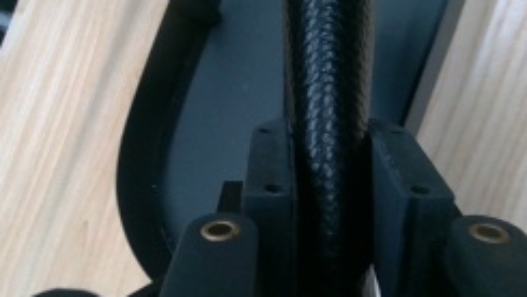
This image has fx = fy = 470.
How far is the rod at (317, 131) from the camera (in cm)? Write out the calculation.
Actual span ≈ 1.7 cm
Edge pixels: (290, 131), (367, 131)
Apparent span = 367 - 290 = 77 px
Depth = focal length · actual span / apparent span = 470 · 1.7 / 77 = 10.4 cm
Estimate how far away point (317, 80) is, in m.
0.100
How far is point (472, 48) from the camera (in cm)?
21.6
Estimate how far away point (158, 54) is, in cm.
26.8
